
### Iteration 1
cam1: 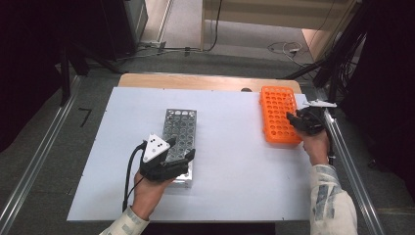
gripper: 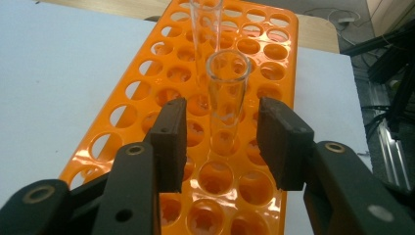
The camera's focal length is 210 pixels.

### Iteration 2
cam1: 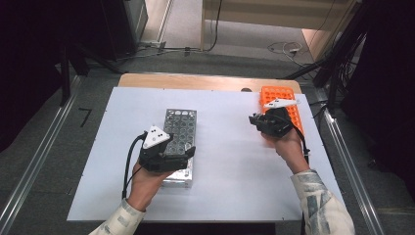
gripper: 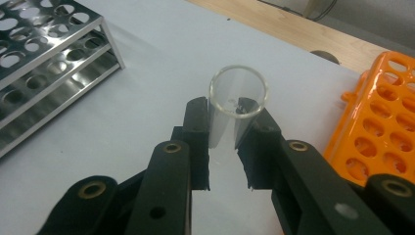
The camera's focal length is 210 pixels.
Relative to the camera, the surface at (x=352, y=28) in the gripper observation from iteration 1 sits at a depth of 1.420 m.
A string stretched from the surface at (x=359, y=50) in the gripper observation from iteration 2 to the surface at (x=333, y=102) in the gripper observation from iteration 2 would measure 0.142 m.
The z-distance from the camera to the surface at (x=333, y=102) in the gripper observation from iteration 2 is 0.252 m.
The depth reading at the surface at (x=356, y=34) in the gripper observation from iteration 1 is 1.388 m.
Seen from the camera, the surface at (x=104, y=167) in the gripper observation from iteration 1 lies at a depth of 0.120 m.
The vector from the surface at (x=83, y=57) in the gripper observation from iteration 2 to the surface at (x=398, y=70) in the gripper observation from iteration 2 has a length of 0.333 m.
